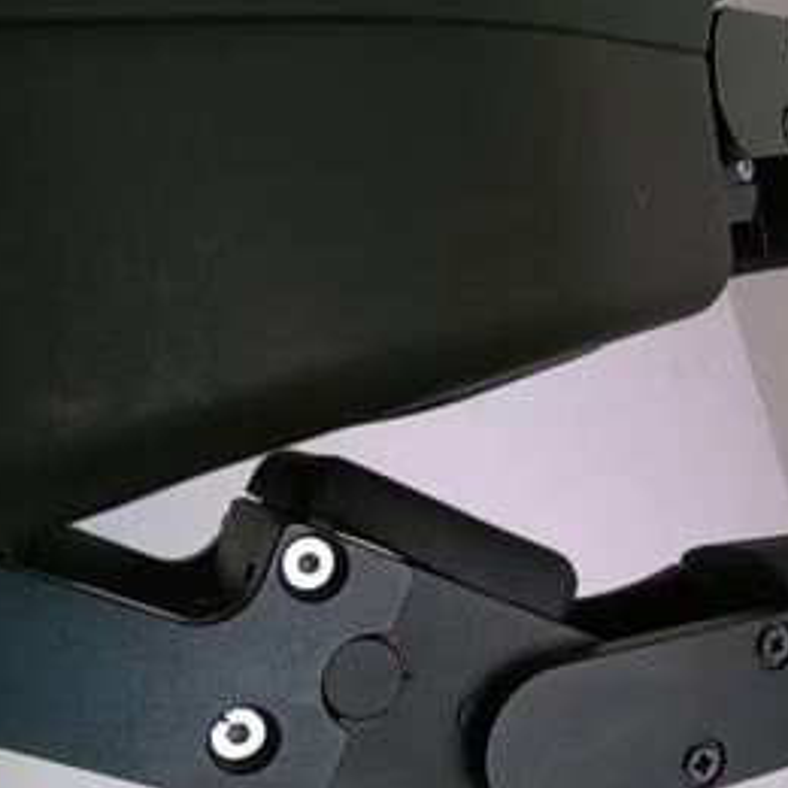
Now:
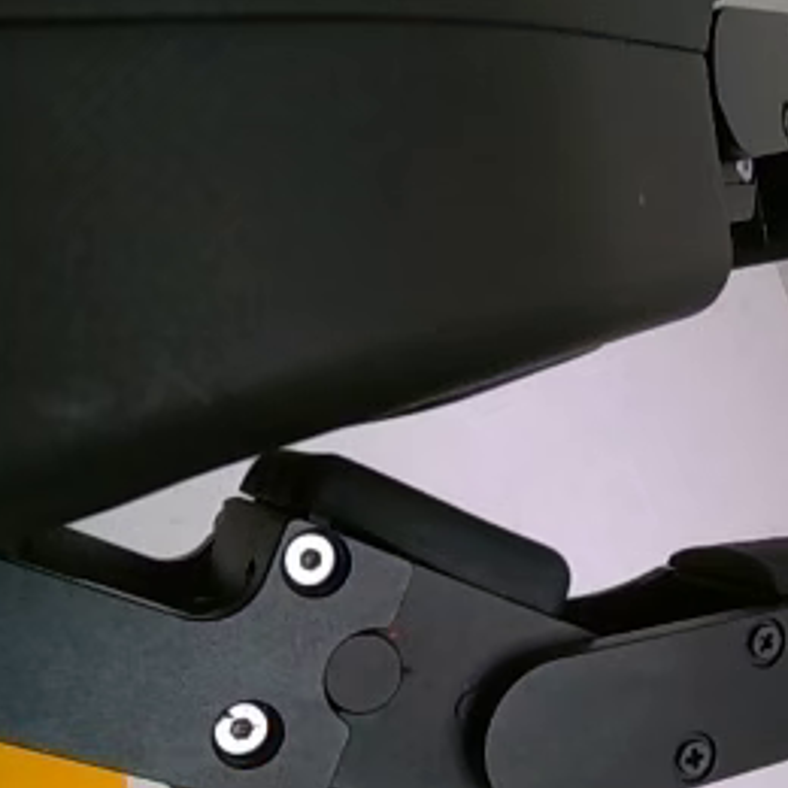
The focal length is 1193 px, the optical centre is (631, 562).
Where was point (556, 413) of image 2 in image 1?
[504, 485]
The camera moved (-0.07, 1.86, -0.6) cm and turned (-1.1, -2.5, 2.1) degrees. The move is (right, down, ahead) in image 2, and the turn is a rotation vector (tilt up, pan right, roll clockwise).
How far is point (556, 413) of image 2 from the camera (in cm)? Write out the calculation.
Match in image 1: (504, 485)
Lens distortion: small
With the camera's turn undone = (504, 485) rotated by (1.1, 2.5, -2.1) degrees = (553, 466)
Parallax in y = 466 - 413 = 53 px
Pixels from centre = 466 - 562 = -96 px
Depth = (focal length * move down - pixels from centre * move ahead) / parallax = (1193 * 1.86 - (-96) * (-0.6)) / 53 = (2218.98 - 57.6) / 53 = 2161.38 / 53 = 40.8 cm
